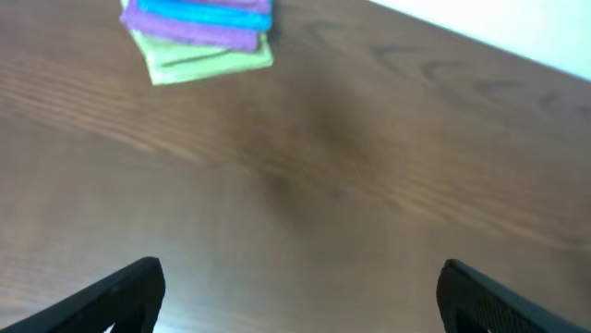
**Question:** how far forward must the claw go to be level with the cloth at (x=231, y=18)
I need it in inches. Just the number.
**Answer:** 11.9

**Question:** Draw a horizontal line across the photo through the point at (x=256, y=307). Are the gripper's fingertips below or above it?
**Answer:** above

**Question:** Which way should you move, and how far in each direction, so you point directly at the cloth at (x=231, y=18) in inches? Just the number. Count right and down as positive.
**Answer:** -2.9, -2.9

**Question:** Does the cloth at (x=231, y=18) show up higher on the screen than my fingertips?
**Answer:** yes

